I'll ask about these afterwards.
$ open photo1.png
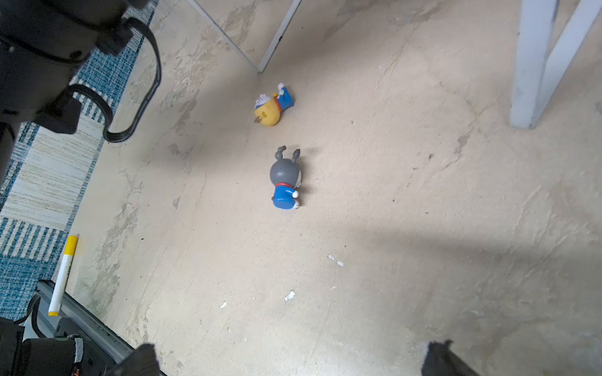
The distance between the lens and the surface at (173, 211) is 368 mm.
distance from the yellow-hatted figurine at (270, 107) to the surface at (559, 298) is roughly 258 mm
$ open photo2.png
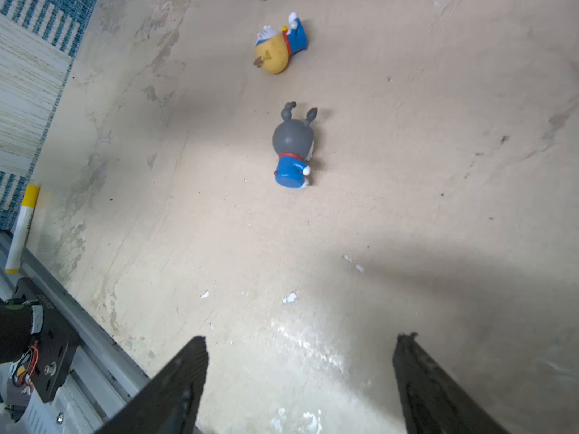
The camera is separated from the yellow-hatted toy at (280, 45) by 189 mm.
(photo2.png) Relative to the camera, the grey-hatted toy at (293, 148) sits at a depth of 163 mm.
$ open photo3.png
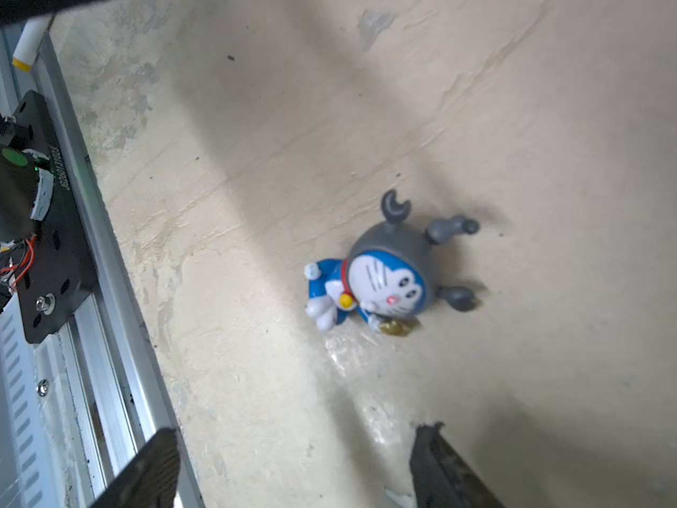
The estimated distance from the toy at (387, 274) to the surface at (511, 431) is 57 mm.
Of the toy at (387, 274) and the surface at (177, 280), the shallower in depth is the toy at (387, 274).
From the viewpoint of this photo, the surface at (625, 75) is 116 mm away.
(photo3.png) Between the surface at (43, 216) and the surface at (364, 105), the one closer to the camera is the surface at (364, 105).
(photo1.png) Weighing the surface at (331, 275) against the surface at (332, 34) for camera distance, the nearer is the surface at (331, 275).
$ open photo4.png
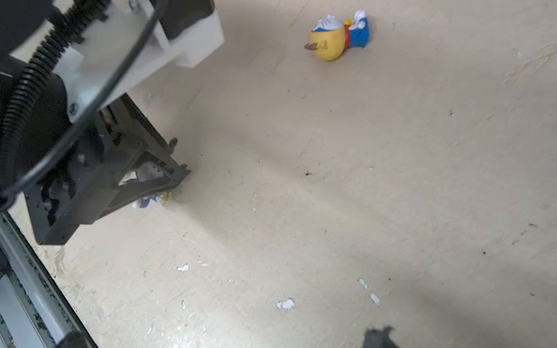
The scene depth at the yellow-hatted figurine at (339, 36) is 261 mm.
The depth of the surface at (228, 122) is 291 mm.
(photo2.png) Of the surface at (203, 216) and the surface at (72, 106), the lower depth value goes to the surface at (203, 216).
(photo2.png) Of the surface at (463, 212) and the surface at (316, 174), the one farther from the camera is the surface at (316, 174).
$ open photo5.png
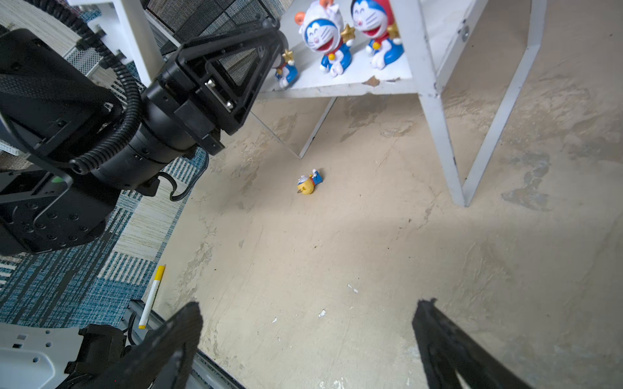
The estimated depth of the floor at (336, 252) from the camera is 298 mm.
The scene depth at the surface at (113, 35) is 164 mm.
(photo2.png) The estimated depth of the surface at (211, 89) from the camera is 255 mm.
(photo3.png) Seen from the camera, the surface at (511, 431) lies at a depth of 114 mm.
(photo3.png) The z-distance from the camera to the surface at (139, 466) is 74 mm.
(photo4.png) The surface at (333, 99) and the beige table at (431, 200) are 94 mm apart.
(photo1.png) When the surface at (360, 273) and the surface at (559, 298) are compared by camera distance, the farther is the surface at (360, 273).
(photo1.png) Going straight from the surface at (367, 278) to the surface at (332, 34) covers 244 mm.
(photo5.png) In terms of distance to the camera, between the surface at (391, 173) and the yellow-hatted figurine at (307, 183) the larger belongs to the yellow-hatted figurine at (307, 183).
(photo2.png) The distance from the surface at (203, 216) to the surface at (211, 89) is 127 mm.
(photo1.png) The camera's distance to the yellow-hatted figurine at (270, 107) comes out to 291 mm.
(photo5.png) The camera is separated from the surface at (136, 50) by 162 mm.
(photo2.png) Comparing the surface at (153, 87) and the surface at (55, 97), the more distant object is the surface at (55, 97).
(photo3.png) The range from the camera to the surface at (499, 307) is 120 mm.
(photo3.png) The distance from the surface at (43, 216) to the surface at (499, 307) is 281 mm.
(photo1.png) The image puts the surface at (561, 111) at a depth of 174 mm.
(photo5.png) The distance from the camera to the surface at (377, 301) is 241 mm.
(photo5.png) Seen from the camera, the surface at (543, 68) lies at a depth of 240 mm.
